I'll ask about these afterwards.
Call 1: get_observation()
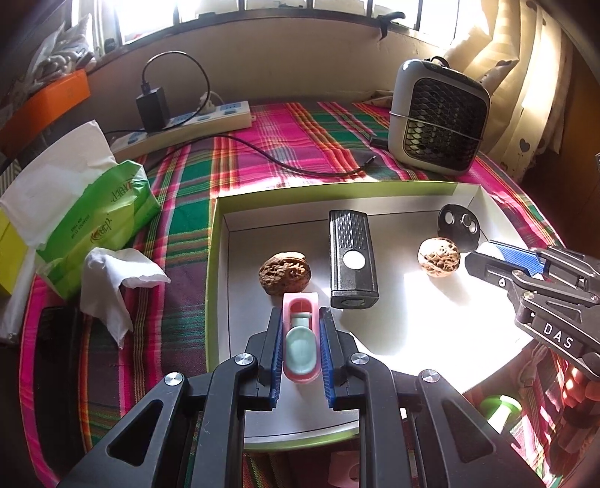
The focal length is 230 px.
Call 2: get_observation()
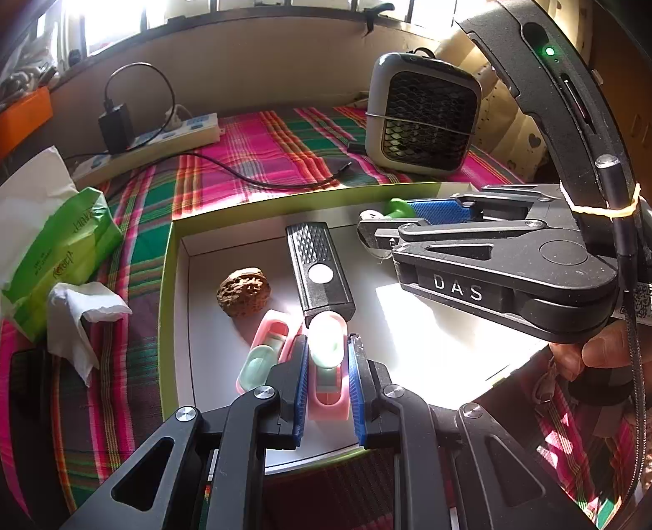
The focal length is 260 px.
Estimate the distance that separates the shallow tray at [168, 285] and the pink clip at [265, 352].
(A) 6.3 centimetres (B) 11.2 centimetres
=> (A) 6.3 centimetres
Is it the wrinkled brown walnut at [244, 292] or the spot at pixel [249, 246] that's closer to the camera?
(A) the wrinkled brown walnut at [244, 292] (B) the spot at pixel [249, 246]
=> (A) the wrinkled brown walnut at [244, 292]
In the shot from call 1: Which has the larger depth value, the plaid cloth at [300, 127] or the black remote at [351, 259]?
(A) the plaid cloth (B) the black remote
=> (A) the plaid cloth
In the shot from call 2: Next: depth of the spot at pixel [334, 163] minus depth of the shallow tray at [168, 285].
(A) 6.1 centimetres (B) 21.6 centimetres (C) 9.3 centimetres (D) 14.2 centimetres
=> (D) 14.2 centimetres
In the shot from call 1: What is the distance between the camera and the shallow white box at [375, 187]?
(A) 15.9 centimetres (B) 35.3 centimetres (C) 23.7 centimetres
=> (A) 15.9 centimetres
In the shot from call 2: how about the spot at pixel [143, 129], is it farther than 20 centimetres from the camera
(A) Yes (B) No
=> (A) Yes
